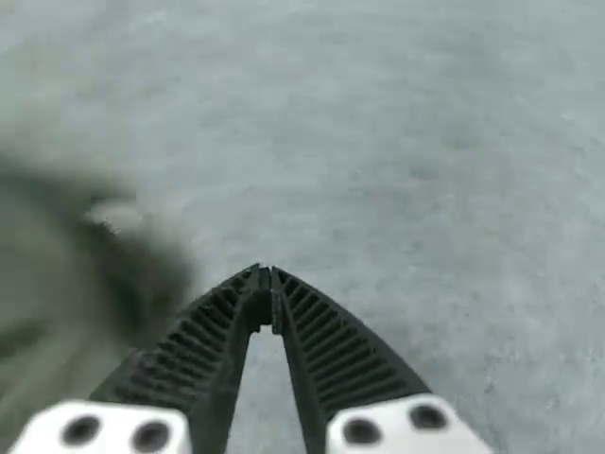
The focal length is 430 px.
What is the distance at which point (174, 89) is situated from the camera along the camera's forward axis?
0.724ft

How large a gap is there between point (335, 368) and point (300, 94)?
0.578 feet

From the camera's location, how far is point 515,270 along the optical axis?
261 mm

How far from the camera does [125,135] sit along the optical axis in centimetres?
21.4

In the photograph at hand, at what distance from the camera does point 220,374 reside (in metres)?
0.093

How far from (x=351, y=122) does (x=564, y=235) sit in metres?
0.154

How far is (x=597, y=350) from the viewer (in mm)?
268

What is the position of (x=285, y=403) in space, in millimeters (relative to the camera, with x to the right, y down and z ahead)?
(-6, 94, 222)

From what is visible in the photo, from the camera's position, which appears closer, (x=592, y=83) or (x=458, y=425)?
(x=458, y=425)

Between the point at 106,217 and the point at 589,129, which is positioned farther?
the point at 589,129

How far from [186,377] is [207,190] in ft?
0.475

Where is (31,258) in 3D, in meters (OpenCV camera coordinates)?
(-0.122, 0.017, 0.198)

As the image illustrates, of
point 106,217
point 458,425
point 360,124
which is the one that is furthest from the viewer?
point 360,124

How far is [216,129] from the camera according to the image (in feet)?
0.738

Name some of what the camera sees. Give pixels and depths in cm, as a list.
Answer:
- dark shirt (77, 274): 19.8 cm

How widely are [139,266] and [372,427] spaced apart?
0.161m

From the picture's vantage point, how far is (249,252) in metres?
0.225

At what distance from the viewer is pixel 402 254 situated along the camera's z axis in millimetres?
246
